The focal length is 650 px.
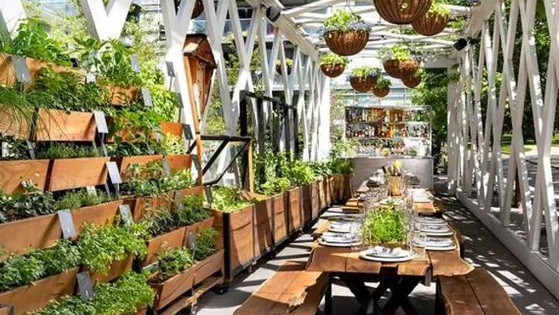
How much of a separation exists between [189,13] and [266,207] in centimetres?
250

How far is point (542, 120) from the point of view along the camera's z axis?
672 centimetres

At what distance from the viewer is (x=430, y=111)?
20.9 m

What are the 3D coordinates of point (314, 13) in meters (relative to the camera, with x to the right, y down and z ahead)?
(0.72, -3.00, 13.62)

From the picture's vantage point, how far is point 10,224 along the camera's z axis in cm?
303

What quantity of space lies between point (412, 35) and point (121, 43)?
10.3 m

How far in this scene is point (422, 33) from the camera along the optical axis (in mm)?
7437

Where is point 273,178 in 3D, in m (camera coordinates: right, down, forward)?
(-0.09, 0.30, 9.64)

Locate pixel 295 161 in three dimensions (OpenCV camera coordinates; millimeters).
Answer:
(301, 68, 12117)

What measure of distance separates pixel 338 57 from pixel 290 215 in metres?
5.37

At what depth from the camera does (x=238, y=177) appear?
8.89 meters

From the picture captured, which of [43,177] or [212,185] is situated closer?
[43,177]

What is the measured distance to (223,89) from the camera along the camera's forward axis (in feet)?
28.0

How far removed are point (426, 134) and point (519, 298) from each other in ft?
49.4

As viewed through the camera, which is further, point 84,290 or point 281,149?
point 281,149

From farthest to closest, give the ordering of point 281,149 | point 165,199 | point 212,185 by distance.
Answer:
point 281,149, point 212,185, point 165,199

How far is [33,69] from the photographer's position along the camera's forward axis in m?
3.43

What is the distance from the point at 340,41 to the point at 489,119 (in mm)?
3720

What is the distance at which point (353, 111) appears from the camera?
2162 cm

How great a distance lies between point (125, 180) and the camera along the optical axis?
4451mm

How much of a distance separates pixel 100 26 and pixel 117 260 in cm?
186

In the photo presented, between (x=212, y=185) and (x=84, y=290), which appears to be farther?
(x=212, y=185)

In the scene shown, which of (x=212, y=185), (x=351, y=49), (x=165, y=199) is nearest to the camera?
(x=165, y=199)
